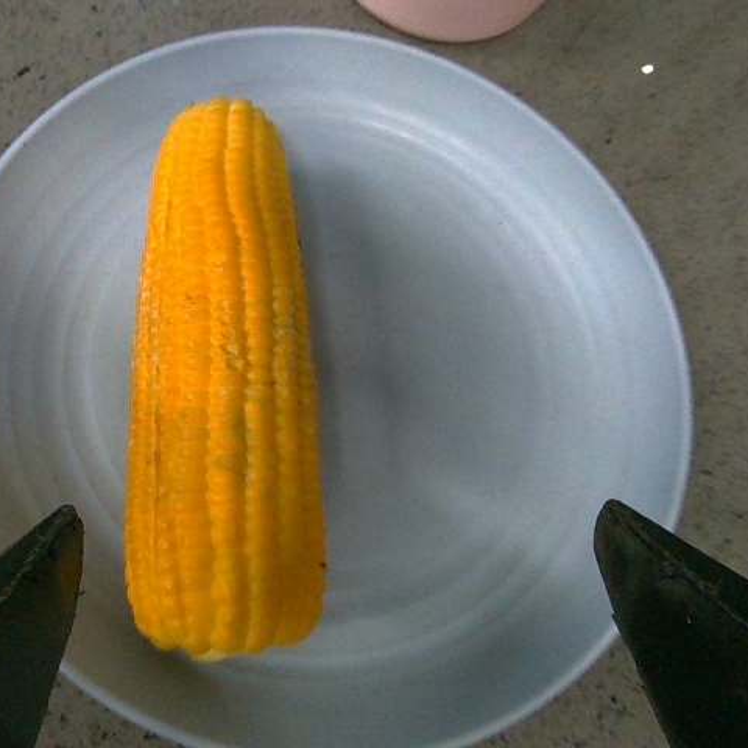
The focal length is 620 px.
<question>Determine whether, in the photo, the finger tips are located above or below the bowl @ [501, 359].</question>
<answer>below</answer>
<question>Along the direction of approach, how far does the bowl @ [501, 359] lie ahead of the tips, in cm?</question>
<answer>11.0 centimetres</answer>
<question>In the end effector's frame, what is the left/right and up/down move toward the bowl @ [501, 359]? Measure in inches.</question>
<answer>right 2.5 inches and down 1.1 inches</answer>
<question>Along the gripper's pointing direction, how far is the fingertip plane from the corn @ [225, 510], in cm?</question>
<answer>3.2 centimetres</answer>
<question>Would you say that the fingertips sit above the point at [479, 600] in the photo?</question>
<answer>yes</answer>
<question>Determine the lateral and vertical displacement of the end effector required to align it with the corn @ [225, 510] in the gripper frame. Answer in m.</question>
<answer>left 0.022 metres and down 0.027 metres</answer>
